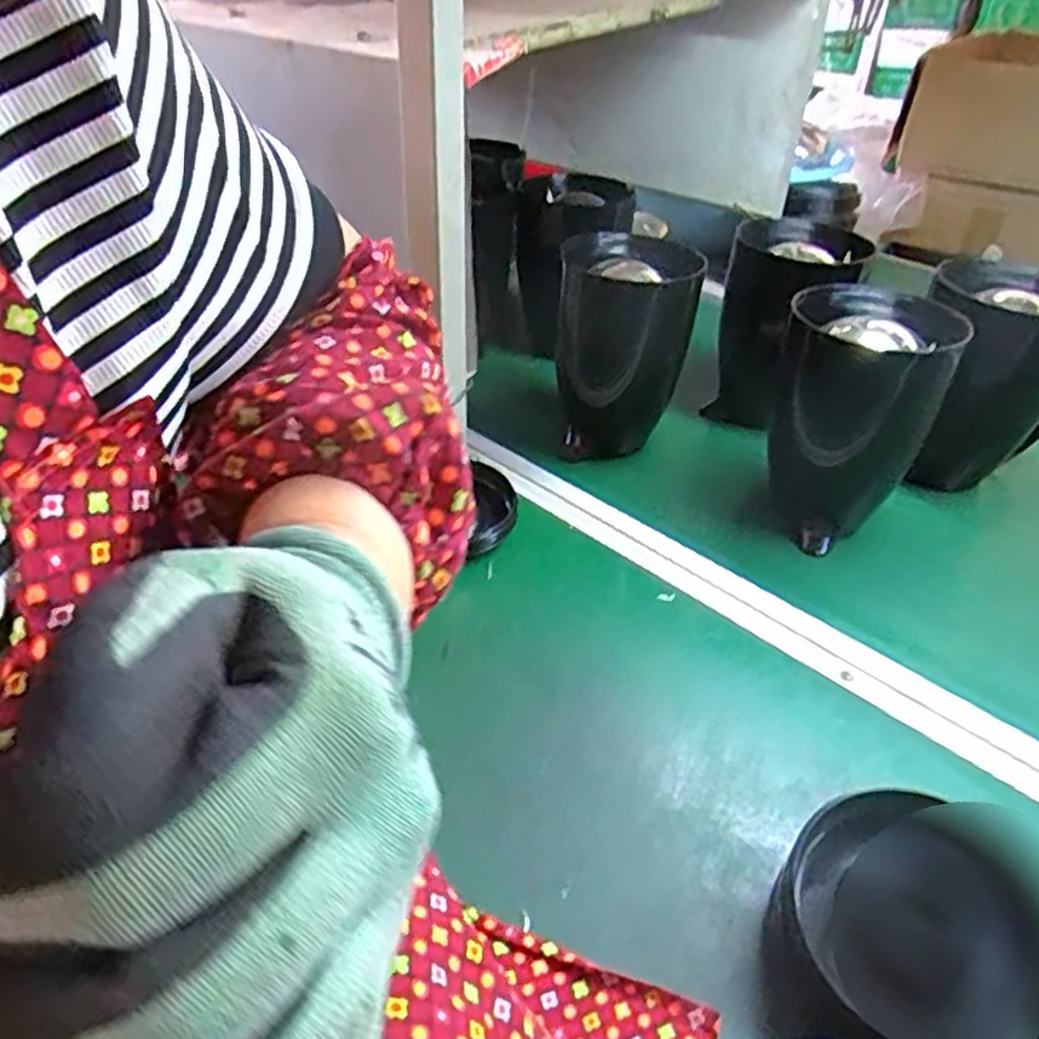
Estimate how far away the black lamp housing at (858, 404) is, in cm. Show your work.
Edge pixels: (917, 296), (806, 554)
Physical size ≈ 23.4 cm
Size in the image = √((917 − 806)² + (554 − 296)²) = 281 px
Focal length ≈ 780 px
Distance from the camera = focal length × physical size ÷ size in the image = 780 × 23.4 ÷ 281 = 65.0 cm
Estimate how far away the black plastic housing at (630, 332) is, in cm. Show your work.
Edge pixels: (632, 233), (616, 459)
Physical size ≈ 21.2 cm
Size in the image = √((632 − 616)² + (459 − 233)²) = 227 px
Distance from the camera = focal length × physical size ÷ size in the image = 780 × 21.2 ÷ 227 = 72.8 cm
